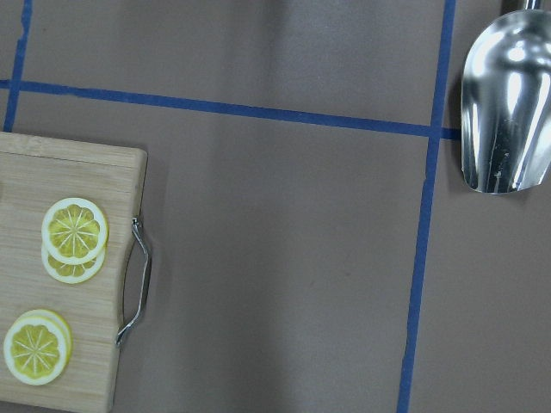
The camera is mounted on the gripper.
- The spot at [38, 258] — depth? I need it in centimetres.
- 35.9 centimetres
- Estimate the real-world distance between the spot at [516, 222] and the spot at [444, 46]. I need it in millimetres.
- 175 millimetres
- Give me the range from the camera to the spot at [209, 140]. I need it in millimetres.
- 374 millimetres
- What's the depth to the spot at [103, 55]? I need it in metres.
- 0.382 metres
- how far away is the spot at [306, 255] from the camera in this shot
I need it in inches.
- 14.4 inches
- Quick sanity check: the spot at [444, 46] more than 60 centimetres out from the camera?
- nope
